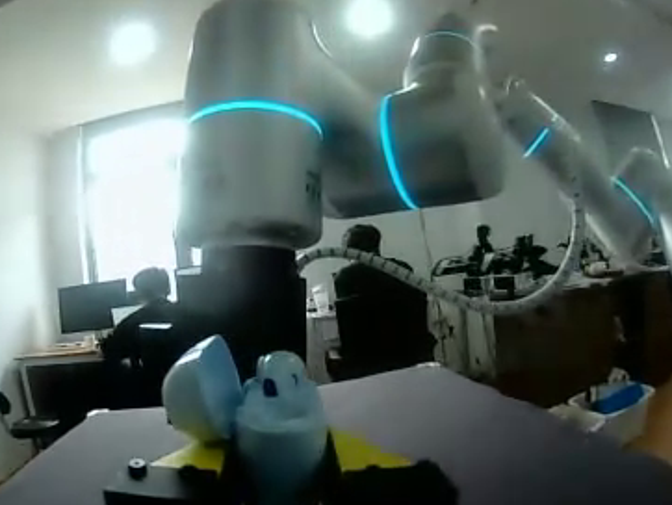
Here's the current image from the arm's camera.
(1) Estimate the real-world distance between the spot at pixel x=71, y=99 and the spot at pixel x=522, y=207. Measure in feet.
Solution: 11.8
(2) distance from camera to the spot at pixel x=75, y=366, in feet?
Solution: 6.6
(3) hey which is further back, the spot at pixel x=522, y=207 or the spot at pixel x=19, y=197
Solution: spot at pixel x=522, y=207
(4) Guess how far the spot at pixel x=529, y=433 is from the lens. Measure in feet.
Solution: 1.2
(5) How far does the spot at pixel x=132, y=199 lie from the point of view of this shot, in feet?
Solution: 9.0
